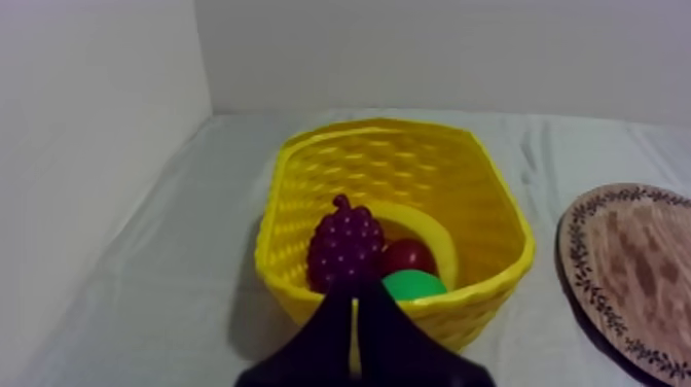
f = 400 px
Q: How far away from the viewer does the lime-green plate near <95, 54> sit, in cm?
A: not visible
Q: Does the photo show a banana? (yes/no)
A: yes
Q: What's the camera's distance to the pale wall near <92, 154>, in cm?
A: 42.8 centimetres
Q: If you stretched a string from the point at <302, 259> straight to the point at <666, 192>, how long would it be, in cm?
A: 50.2 centimetres
